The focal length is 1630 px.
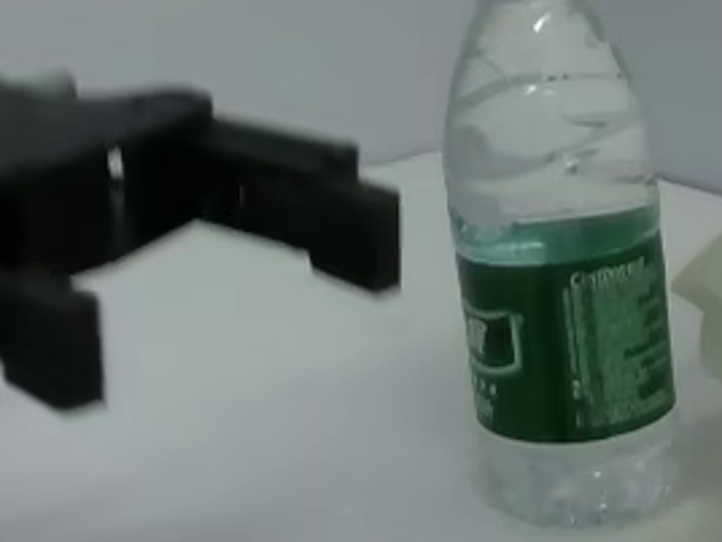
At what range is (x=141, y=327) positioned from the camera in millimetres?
712

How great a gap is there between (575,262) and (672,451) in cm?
7.2

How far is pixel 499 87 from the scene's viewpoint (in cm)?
44.2

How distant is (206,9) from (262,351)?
11.05 inches

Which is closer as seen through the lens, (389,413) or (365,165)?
(389,413)

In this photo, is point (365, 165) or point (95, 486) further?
point (365, 165)

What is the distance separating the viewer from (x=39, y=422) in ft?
2.035

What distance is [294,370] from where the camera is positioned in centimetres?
63.3

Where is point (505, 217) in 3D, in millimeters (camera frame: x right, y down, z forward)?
(40, -15, 447)

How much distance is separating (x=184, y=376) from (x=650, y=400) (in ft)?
0.774

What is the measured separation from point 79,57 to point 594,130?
471mm

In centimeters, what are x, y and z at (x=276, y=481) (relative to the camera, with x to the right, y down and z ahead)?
(-2.8, 6.9, 53.8)

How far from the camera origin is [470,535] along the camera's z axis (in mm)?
479

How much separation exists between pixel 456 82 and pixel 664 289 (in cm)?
8.4

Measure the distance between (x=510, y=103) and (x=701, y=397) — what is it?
16.1 centimetres

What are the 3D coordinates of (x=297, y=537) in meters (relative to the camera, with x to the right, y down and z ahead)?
(-0.019, 0.080, 0.494)

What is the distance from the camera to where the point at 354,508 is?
0.509m

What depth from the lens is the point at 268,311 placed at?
70.8 cm

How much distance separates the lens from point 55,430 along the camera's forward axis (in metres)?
0.609

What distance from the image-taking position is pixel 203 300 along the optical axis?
73.8 cm
